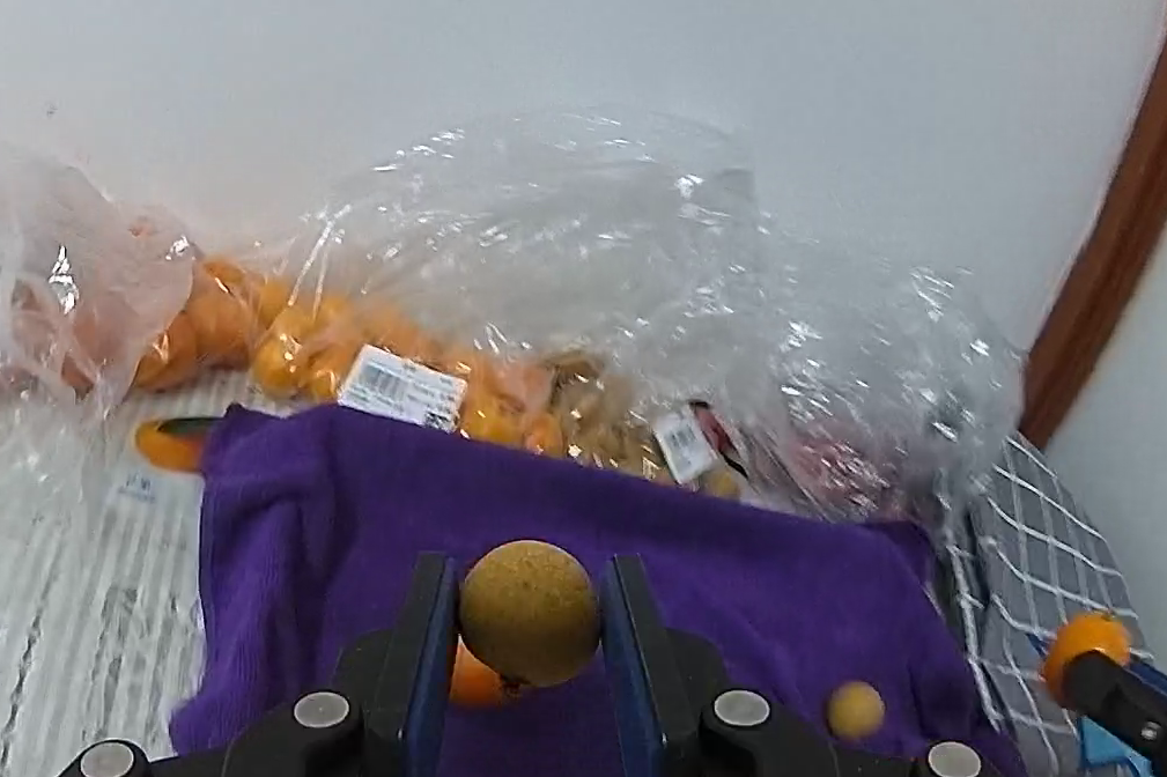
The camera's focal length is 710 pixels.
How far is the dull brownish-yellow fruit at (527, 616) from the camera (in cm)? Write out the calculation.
Real span ≈ 2.3 cm
Opposite edges: (483, 661), (580, 564)
Apparent span = √((580 - 483)² + (661 - 564)²) = 137 px
Depth = focal length · real span / apparent span = 710 · 2.3 / 137 = 11.9 cm
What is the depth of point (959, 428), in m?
0.386
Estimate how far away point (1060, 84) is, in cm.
46.4
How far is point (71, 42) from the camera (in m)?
0.313
